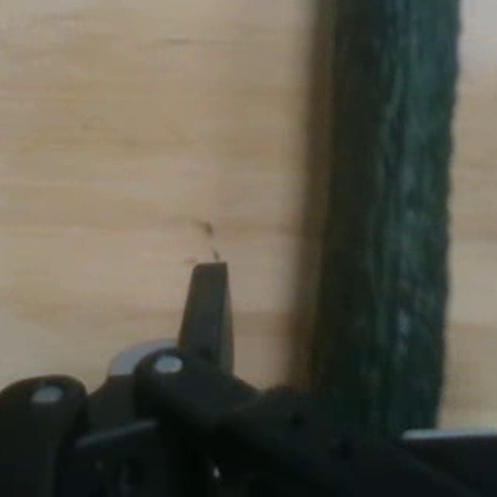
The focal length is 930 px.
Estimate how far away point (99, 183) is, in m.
0.288
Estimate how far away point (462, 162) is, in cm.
29.1
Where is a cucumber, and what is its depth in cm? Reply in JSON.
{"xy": [377, 346], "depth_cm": 24.5}
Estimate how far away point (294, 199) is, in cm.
28.7
